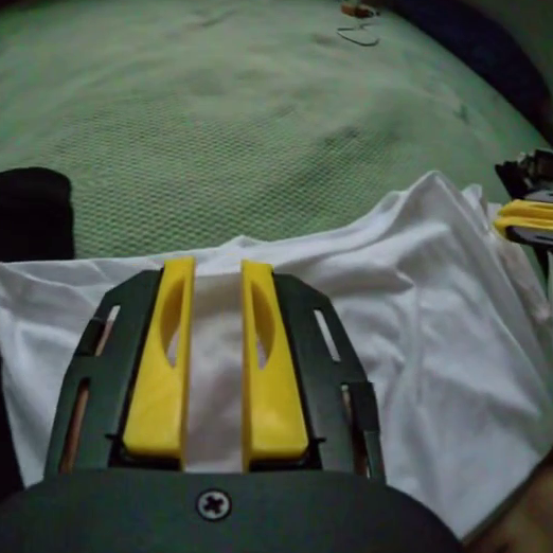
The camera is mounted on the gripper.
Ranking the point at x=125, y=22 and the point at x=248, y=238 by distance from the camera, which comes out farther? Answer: the point at x=125, y=22
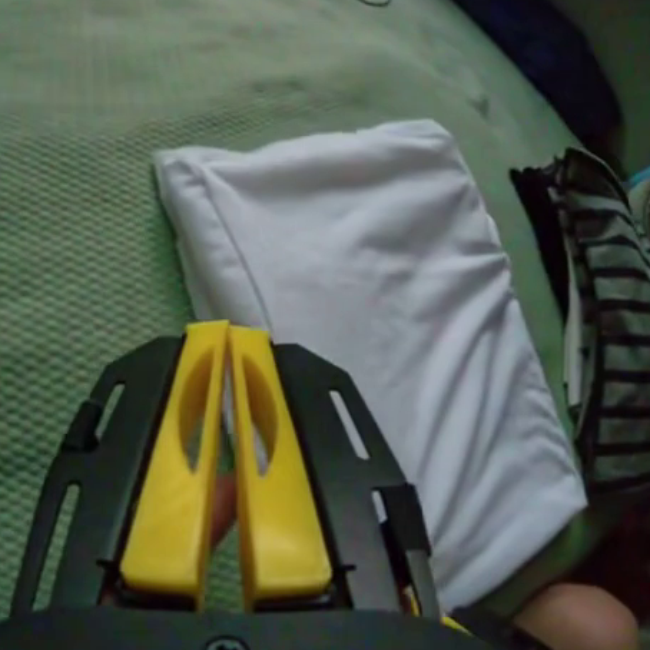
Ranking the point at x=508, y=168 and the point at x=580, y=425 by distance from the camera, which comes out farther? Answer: the point at x=508, y=168
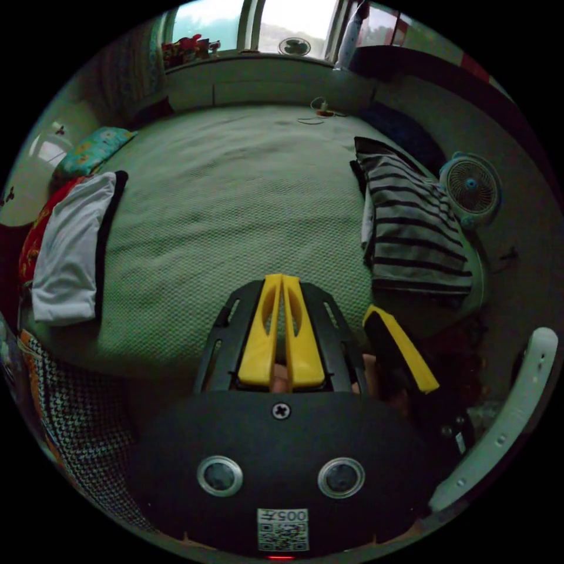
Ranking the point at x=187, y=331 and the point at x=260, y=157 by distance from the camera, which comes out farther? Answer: the point at x=260, y=157
